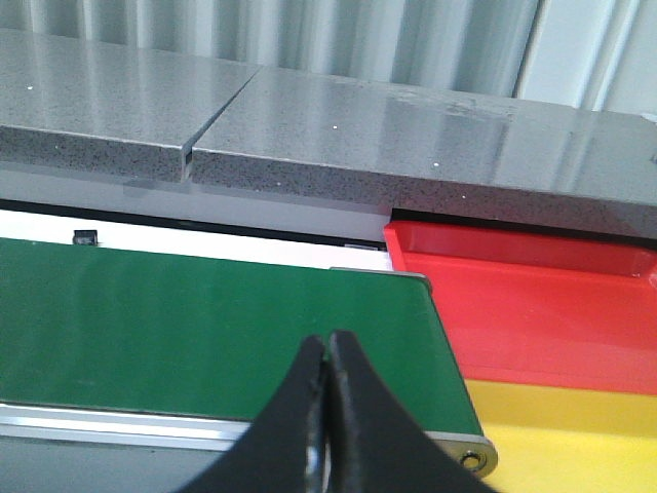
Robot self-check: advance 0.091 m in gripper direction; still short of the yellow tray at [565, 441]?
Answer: Yes.
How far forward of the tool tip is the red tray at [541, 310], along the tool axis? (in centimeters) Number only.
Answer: 34.0
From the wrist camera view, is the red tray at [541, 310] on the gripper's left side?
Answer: No.
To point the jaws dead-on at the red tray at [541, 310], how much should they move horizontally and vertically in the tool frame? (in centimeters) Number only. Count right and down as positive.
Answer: (20.4, 17.1)
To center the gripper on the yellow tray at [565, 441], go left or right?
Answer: right
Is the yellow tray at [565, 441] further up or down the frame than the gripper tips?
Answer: Down.
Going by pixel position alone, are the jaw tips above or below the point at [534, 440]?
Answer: Above.
